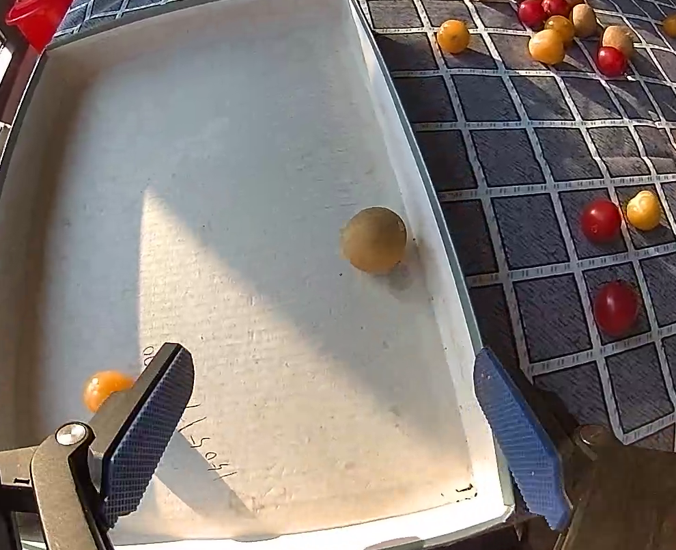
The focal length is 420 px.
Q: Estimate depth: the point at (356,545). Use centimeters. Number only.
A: 12.1
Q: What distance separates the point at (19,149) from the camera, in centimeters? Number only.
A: 18.2
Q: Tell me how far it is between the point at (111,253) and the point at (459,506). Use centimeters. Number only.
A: 18.9
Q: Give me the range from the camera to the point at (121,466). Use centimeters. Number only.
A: 6.8
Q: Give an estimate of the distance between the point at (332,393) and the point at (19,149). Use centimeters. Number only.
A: 21.5
